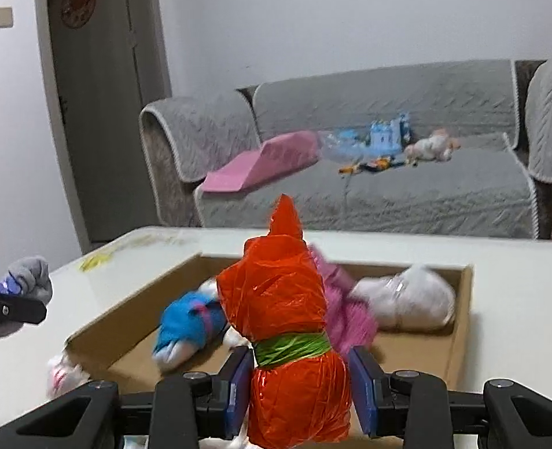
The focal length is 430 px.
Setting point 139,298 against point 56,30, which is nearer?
point 139,298

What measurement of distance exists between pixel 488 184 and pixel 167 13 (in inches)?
76.50

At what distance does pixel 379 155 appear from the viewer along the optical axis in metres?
1.54

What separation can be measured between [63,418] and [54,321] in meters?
0.52

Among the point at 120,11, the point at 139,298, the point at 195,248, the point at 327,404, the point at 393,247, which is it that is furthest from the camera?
the point at 120,11

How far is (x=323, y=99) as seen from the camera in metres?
1.83

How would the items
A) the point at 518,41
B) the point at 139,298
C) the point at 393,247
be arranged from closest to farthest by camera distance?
the point at 139,298 < the point at 393,247 < the point at 518,41

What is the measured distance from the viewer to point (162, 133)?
1.59 m

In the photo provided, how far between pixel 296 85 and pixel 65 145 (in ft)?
3.49

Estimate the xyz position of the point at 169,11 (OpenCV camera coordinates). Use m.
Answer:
(-0.605, -1.201, 2.166)

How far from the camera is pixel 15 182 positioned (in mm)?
1497

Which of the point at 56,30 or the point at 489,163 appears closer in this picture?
the point at 489,163

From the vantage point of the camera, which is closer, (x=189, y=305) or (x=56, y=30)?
(x=189, y=305)

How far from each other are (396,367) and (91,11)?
8.667 feet

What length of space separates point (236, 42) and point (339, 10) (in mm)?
558

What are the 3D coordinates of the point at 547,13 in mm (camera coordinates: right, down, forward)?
(1095, -902, 1361)

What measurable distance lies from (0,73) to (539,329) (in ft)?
6.05

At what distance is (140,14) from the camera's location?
7.019 ft

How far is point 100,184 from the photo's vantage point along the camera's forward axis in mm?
2574

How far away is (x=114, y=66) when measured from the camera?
2.28m

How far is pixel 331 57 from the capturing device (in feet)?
6.12

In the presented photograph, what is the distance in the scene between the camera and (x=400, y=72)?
164.7cm

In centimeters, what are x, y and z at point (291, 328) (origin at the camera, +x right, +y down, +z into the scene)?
(0.5, 3.1, 12.8)
